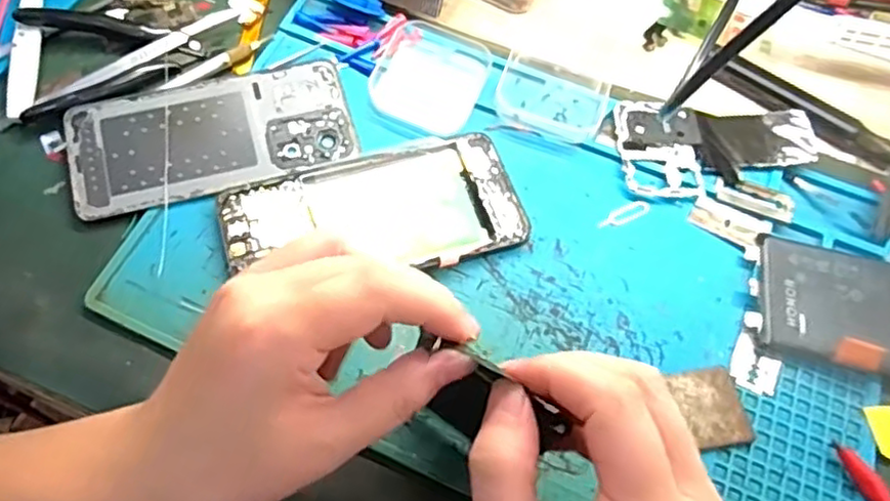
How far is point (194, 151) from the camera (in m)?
0.388
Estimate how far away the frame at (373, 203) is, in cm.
36.9
